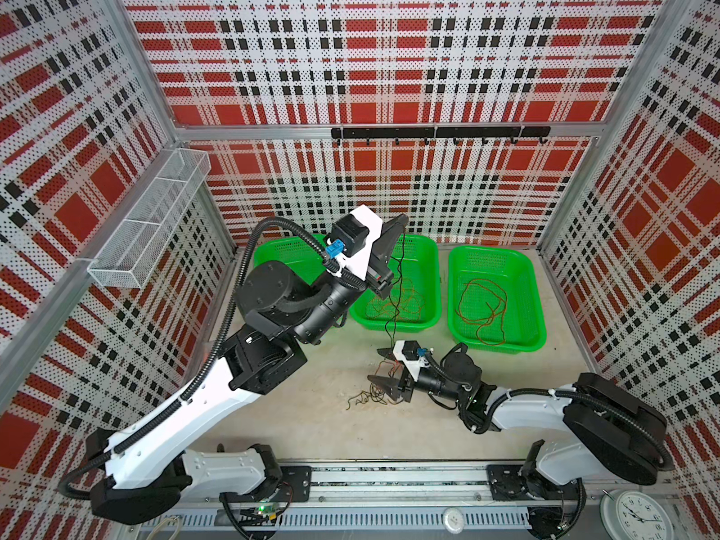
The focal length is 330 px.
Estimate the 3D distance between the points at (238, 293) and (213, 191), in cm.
87.5
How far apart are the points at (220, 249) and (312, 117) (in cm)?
61.0
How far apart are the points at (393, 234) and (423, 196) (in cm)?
75.9
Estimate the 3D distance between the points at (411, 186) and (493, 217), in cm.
33.6
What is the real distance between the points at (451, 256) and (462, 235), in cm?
20.8
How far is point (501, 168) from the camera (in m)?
1.033
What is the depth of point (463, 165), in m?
1.029
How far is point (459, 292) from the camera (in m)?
1.108
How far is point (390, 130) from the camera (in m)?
0.887
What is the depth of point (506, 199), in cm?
112.8
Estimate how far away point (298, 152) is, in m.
0.982
